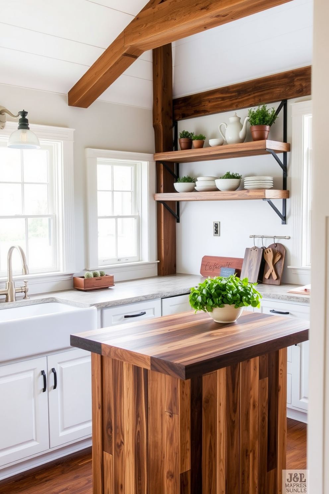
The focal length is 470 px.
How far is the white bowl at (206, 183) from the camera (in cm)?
404.7
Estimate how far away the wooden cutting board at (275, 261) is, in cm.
378.1
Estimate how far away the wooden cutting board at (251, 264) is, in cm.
386.1
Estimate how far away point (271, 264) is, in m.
3.803
